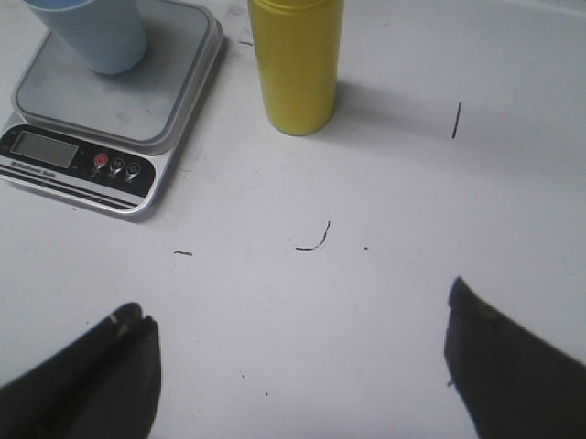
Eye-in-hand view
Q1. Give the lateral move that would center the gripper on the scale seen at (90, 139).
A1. It comes to 6.8 in to the left.

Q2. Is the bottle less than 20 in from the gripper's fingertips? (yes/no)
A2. Yes

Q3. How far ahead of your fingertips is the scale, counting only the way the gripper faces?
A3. 11.0 in from the fingertips.

